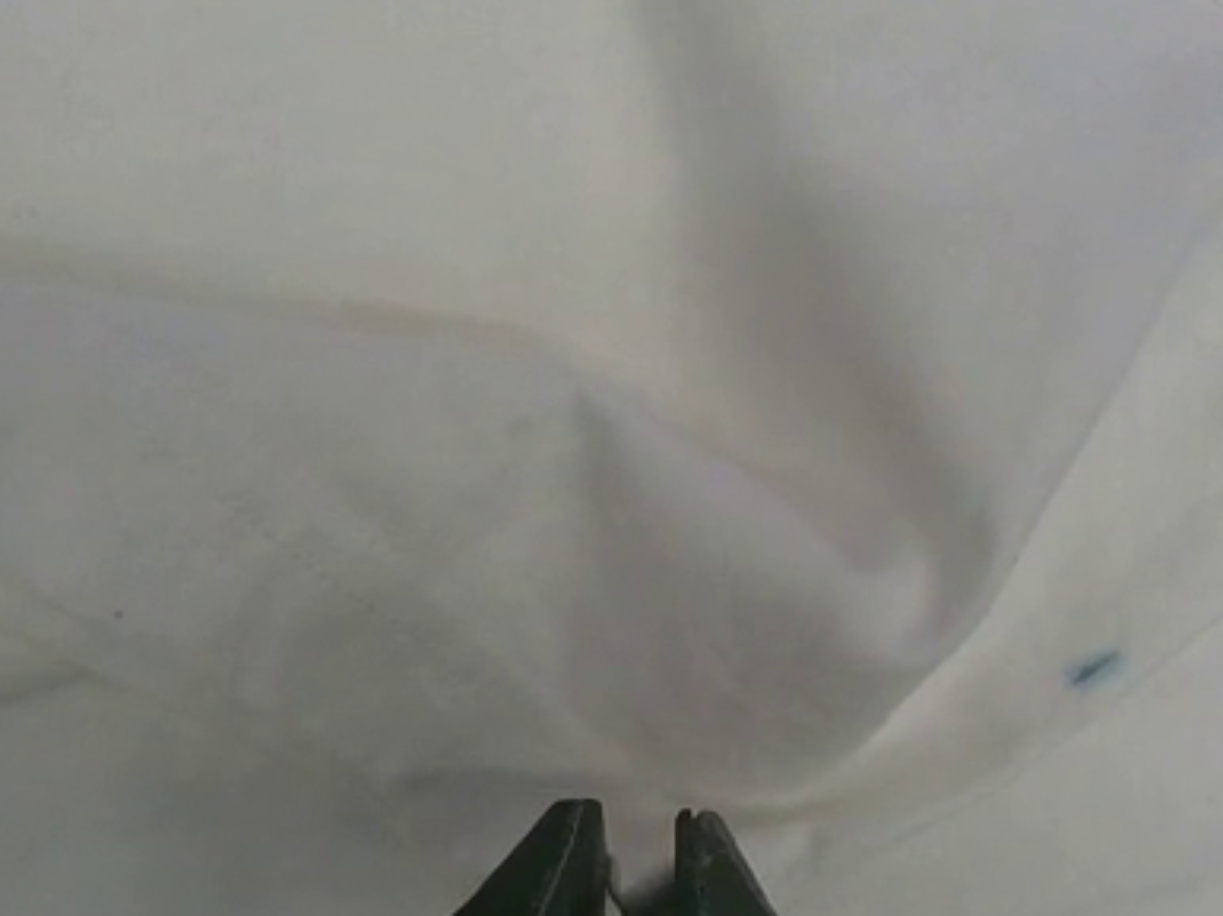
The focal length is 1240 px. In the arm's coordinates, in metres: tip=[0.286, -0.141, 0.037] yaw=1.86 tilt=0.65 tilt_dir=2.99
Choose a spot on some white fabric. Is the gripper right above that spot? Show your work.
White fabric: at (955, 375)
Going straight down, the gripper lands at: (591, 763)
Offset right in the picture ≈ 0.055 m
Offset up in the picture ≈ 0.051 m
Picture right, in the arm's axes = (cos(yaw), sin(yaw)) = (cos(1.86), sin(1.86)) = (-0.285, 0.958)
Picture up, in the arm's axes = (-sin(yaw), cos(yaw)) = (-0.958, -0.285)
Move = offset right × picture right + offset up × picture up = 0.055 × (-0.285, 0.958) + 0.051 × (-0.958, -0.285) = (-0.065, 0.038) m
Goal = tip + move = (0.286, -0.141) + (-0.065, 0.038) = (0.221, -0.103) m
Distance to move = √((-0.065)² + 0.038²) = 0.075 m
Lined up (within 0.02 m)? 0.075 ≥ 0.02, so no
